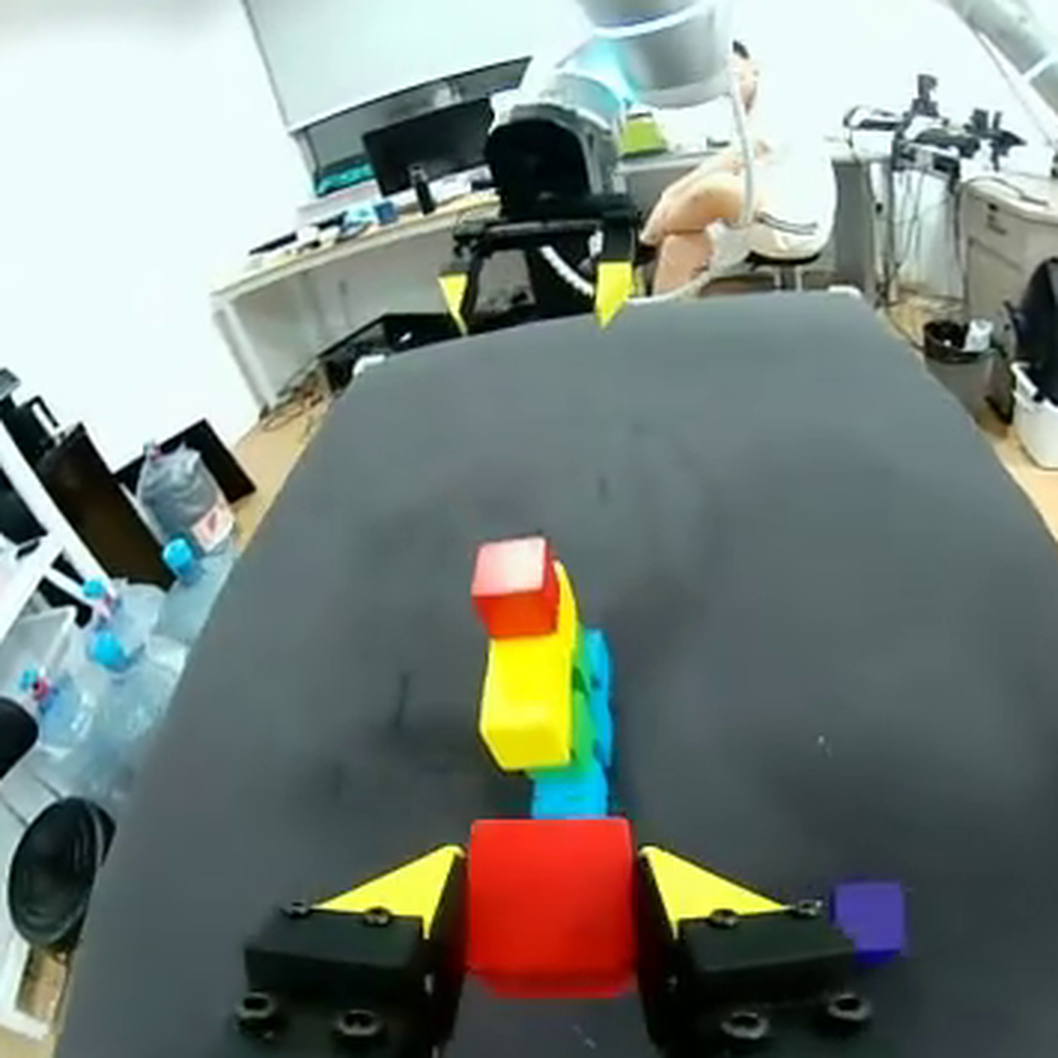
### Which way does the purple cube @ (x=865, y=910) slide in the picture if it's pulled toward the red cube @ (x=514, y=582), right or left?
Left.

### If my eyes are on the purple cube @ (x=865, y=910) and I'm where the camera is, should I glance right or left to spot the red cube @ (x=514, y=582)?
Left.

